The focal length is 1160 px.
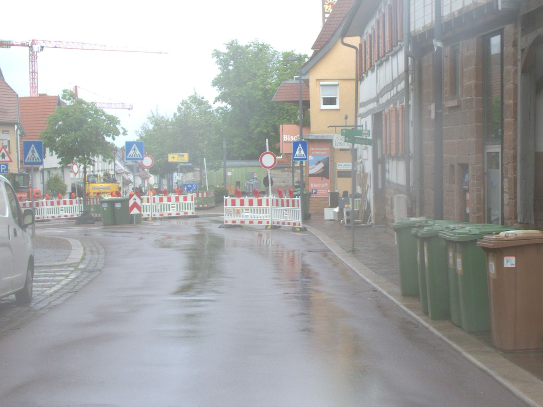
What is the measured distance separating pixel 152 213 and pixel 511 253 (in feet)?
137

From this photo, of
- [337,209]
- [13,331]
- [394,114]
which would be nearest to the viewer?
[13,331]

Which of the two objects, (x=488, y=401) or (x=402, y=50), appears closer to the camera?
(x=488, y=401)

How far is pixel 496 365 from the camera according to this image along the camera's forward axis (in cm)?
1151

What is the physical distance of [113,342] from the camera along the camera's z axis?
11882 mm

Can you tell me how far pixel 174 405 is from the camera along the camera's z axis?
856cm

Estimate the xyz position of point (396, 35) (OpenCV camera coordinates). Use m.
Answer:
(3.50, -4.69, 32.64)

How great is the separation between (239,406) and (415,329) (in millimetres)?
4814

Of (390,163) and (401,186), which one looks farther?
(390,163)

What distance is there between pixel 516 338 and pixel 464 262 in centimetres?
188

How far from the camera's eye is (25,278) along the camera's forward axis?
15.1m

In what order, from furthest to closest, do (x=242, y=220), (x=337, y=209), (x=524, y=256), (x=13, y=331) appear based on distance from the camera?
(x=337, y=209) → (x=242, y=220) → (x=13, y=331) → (x=524, y=256)

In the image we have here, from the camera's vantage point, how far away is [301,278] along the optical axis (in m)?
43.9

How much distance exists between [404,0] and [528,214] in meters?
11.0

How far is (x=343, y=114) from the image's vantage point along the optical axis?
5121 cm

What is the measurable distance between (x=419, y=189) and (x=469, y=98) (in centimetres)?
424

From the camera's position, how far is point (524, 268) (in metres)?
10.3

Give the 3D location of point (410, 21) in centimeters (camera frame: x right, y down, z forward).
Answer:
(338, -438, 2827)

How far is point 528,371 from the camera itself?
10.3 m

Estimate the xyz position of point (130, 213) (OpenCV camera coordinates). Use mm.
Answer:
(-5454, 371, 44975)

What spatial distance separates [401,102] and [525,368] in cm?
2240

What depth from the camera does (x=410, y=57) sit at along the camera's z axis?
2920cm

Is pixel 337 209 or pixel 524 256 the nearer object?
pixel 524 256
